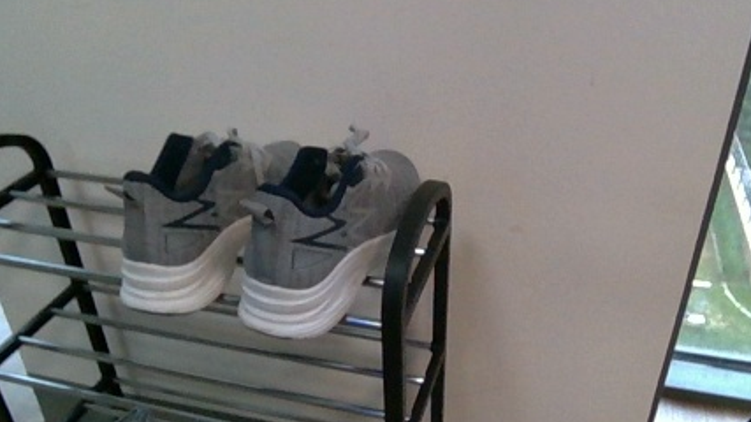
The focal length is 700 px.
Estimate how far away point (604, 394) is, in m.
0.760
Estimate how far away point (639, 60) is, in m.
0.577
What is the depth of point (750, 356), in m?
1.191
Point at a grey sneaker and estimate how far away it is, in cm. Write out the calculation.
Location: (326, 224)
Endpoints: (249, 199), (371, 265)
Size in pixels = √((371 − 249)² + (265 − 199)²) = 139 px
Physical size ≈ 10.6 cm
Distance = focal length × physical size / size in pixels = 700 × 10.6 / 139 = 53.4 cm
